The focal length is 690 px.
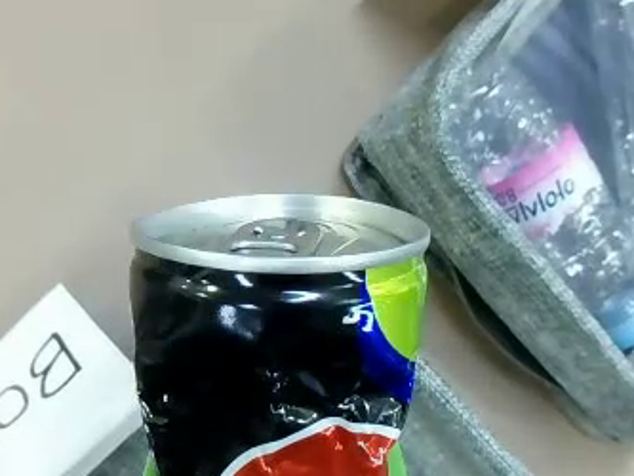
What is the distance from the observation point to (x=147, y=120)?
363 millimetres

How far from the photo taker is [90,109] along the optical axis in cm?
35.4

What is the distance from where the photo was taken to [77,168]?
1.122 ft

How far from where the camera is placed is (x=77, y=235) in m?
0.333

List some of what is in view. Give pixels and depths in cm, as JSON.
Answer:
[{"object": "dark can", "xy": [278, 427], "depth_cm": 9.8}]

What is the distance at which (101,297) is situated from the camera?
32.8cm

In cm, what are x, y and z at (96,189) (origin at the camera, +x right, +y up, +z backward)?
(-11.3, 2.6, -34.3)

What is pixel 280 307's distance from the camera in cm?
9.6

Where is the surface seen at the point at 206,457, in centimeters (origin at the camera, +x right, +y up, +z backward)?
(-1.6, -3.3, -10.0)

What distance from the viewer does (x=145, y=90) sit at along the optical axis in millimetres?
368

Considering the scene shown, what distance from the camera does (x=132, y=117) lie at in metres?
0.361
